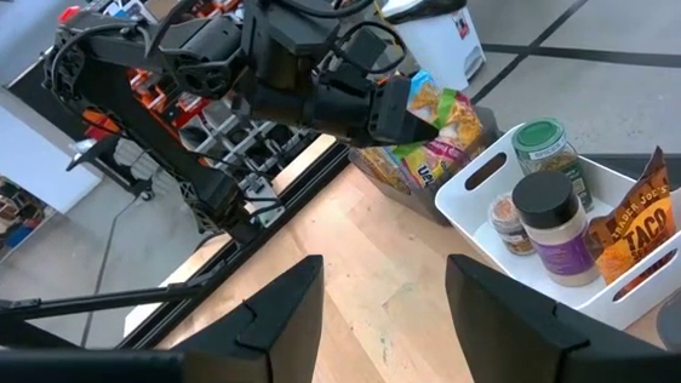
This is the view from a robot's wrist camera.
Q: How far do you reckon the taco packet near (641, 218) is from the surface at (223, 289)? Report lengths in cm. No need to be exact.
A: Estimated: 64 centimeters.
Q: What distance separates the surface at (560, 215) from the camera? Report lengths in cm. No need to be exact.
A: Maybe 29 centimeters.
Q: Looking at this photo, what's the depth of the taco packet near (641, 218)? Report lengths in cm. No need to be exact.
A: Somewhere near 27 centimeters.
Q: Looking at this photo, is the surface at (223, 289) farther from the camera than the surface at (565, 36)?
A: no
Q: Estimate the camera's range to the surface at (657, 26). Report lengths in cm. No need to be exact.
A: Around 174 centimeters.
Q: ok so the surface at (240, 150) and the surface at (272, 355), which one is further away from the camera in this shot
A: Probably the surface at (240, 150).
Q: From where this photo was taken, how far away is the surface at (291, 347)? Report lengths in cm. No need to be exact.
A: Around 7 centimeters.
